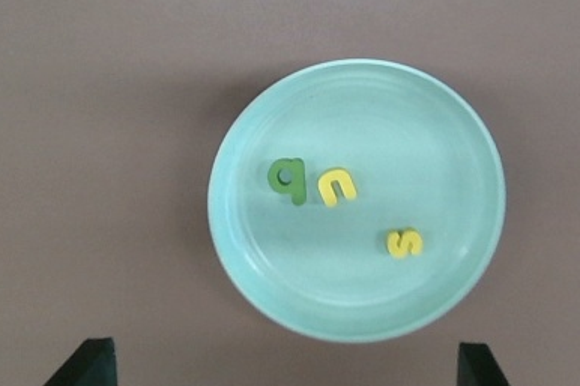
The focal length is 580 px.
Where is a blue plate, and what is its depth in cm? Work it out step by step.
Position in the image: (313, 263)
Edge pixels: (209, 201), (504, 201)
Apparent size = 504 - 209 = 295 px
Physical size ≈ 19.7 cm
Depth = focal length · physical size / apparent size = 580 · 19.7 / 295 = 38.7 cm
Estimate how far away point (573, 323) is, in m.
0.44
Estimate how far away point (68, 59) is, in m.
0.38
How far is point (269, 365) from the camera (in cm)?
43.9
